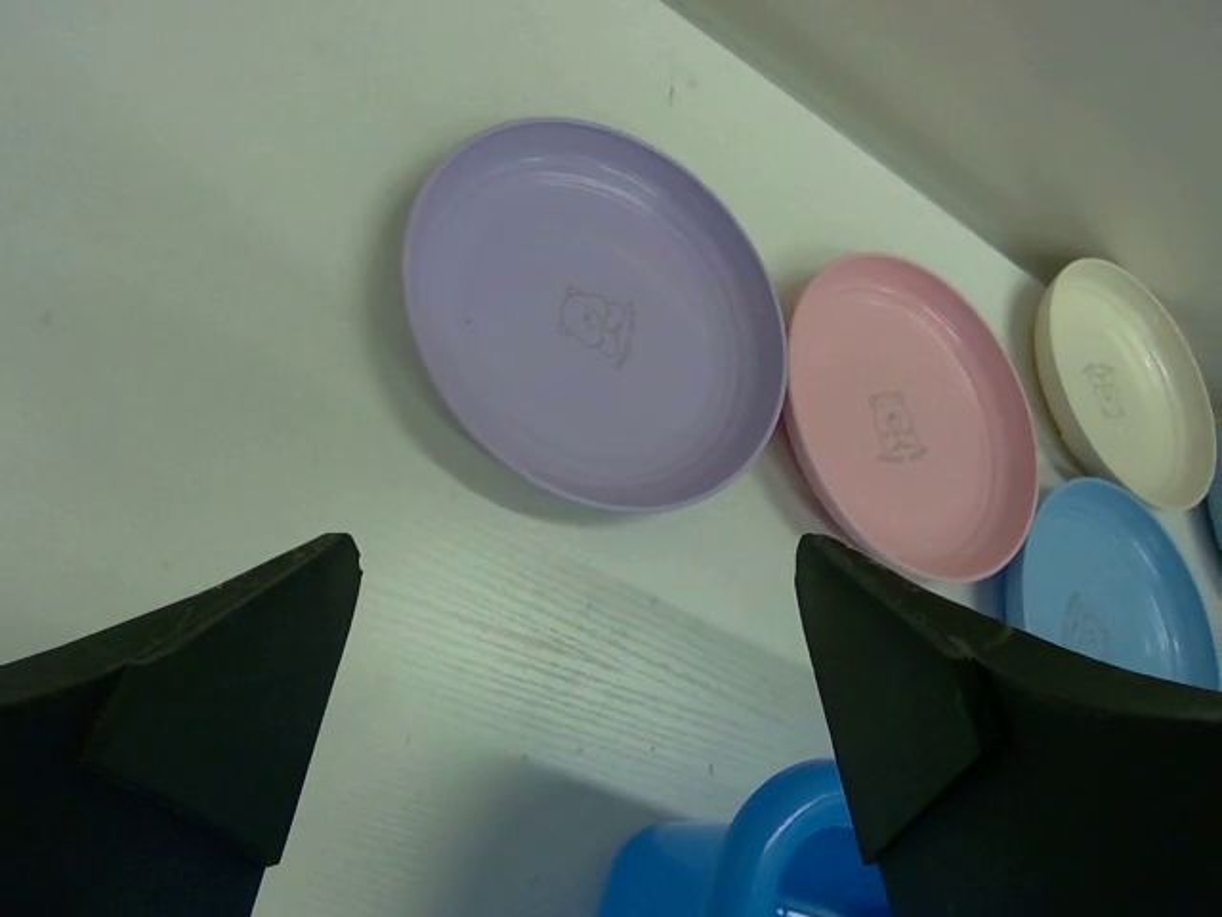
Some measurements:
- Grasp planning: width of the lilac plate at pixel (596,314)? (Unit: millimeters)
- 195 mm
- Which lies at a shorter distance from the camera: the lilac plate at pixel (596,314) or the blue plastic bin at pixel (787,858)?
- The blue plastic bin
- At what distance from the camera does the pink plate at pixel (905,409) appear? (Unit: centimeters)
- 45.1 cm
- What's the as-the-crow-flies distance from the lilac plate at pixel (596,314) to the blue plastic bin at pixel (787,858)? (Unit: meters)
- 0.254 m
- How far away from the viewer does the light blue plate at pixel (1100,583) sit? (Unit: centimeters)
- 49.5 cm
